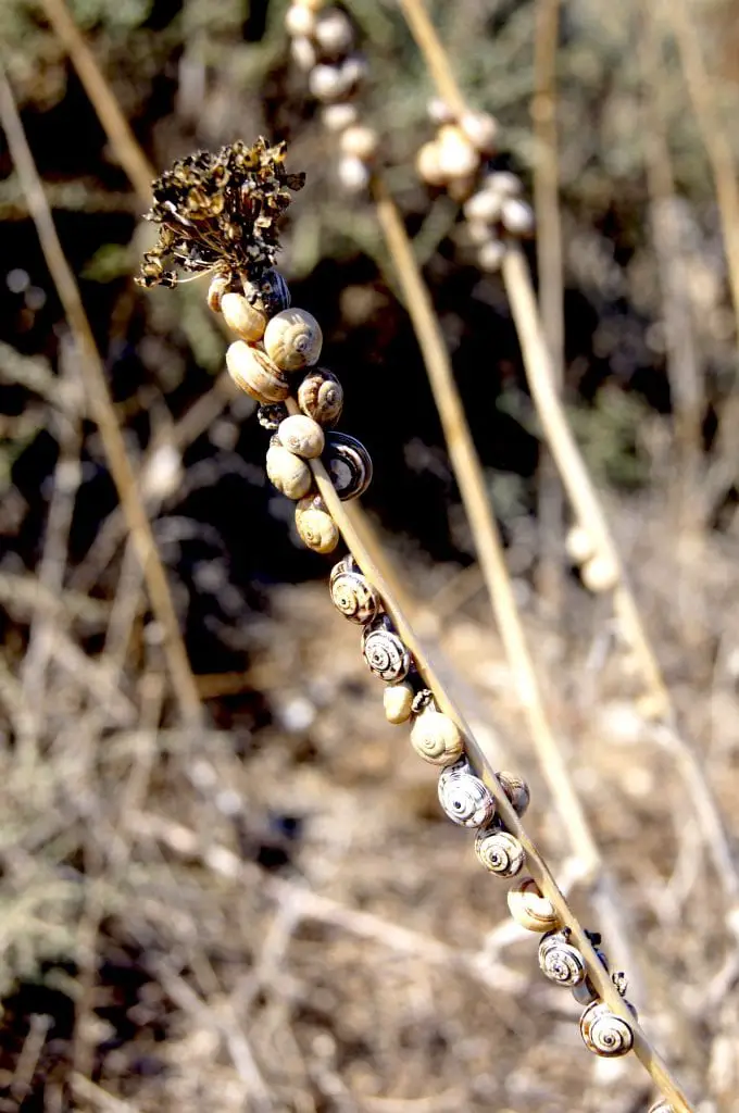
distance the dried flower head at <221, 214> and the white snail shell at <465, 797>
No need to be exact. Around 12 cm
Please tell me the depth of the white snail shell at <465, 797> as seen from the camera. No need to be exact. Around 27 cm
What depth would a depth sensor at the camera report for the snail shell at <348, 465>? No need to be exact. Around 27 cm
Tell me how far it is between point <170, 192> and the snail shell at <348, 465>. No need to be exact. Around 6 cm
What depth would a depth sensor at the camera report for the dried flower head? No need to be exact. Around 26 cm
